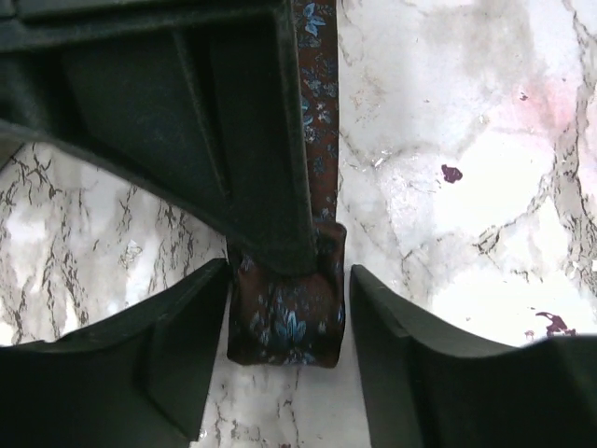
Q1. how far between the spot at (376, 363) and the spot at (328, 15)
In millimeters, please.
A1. 135

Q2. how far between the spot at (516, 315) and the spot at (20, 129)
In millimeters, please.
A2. 182

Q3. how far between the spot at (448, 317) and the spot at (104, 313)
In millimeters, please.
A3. 144

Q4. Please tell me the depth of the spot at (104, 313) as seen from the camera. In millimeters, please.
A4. 150

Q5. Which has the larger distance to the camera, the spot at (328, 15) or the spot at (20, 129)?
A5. spot at (328, 15)

